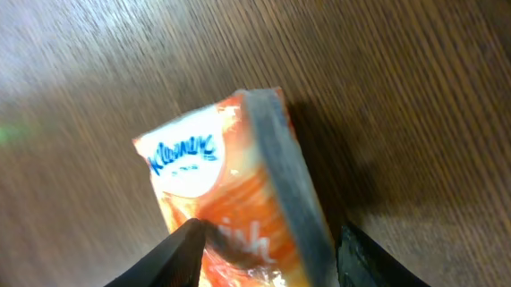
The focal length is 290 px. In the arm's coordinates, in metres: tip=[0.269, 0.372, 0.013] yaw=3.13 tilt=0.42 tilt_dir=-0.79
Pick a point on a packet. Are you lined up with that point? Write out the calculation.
Packet: at (230, 178)
Where the gripper would land: (267, 234)
Offset right in the picture ≈ -0.004 m
Offset up in the picture ≈ 0.024 m
Picture right, in the arm's axes = (cos(yaw), sin(yaw)) = (cos(3.13), sin(3.13)) = (-1.000, 0.012)
Picture up, in the arm's axes = (-sin(yaw), cos(yaw)) = (-0.012, -1.000)
Move = offset right × picture right + offset up × picture up = -0.004 × (-1.000, 0.012) + 0.024 × (-0.012, -1.000) = (0.004, -0.024) m
Goal = tip + move = (0.269, 0.372) + (0.004, -0.024) = (0.273, 0.348) m
Length of the move = √(0.004² + (-0.024)²) = 0.024 m
Lined up (within 0.02 m)? 0.024 ≥ 0.02, so no
